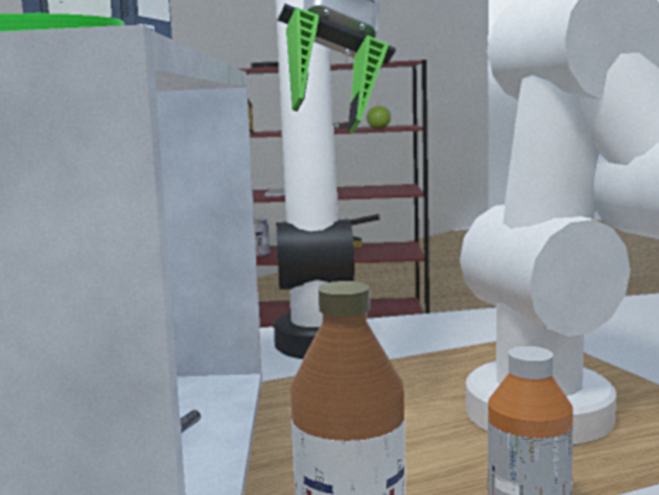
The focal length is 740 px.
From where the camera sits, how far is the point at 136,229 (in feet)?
0.949

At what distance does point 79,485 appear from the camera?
310mm

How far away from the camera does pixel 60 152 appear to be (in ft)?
0.926

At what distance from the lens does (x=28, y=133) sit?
0.281 m

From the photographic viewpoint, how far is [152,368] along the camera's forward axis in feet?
0.987

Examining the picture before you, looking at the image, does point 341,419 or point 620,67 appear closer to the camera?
point 341,419

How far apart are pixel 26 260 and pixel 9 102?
6.3cm

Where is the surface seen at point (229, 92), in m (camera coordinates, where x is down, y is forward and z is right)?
(-0.157, 0.741, -0.101)

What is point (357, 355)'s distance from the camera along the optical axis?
0.421m

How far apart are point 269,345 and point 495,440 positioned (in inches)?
17.83

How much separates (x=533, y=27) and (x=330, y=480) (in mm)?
416

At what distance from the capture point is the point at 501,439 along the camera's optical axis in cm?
52.5

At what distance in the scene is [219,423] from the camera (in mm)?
681

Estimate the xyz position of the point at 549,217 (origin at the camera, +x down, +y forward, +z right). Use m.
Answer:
(-0.026, 0.644, 0.187)

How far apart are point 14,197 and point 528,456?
1.255 feet
